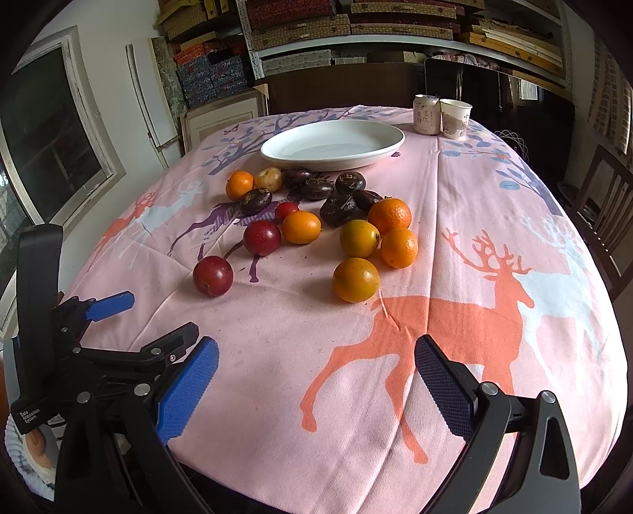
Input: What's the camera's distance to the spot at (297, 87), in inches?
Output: That's 41.6 in.
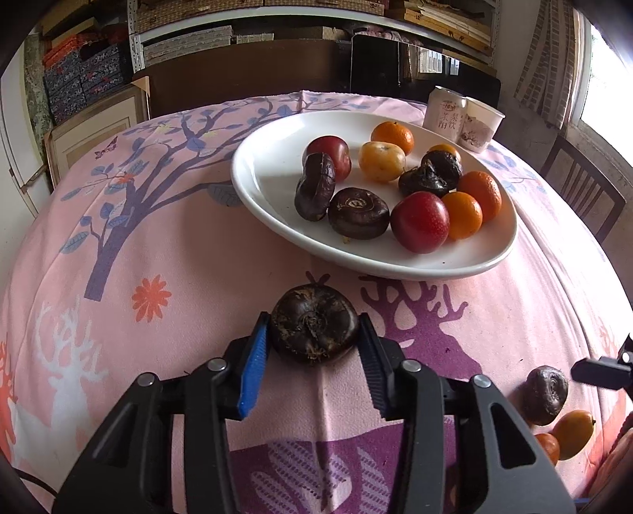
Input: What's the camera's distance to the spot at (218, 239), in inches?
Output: That's 6.4 in.
